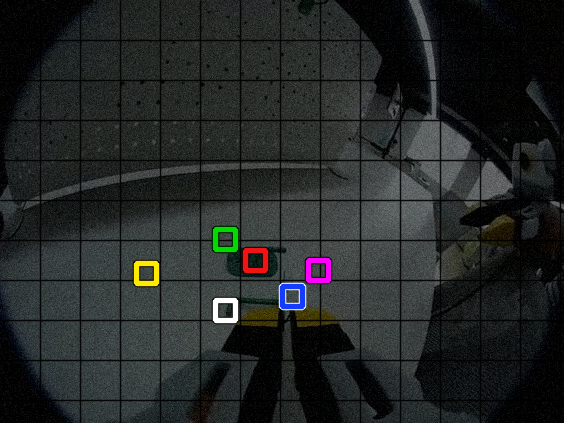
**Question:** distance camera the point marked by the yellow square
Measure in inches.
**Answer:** Approximately 4.4 inches.

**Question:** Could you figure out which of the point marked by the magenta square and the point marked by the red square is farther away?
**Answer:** The point marked by the magenta square.

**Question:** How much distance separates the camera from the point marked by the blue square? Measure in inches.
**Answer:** Approximately 5.8 inches.

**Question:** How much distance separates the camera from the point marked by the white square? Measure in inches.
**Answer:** Approximately 4.6 inches.

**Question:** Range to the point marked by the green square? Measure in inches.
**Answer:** Approximately 6.8 inches.

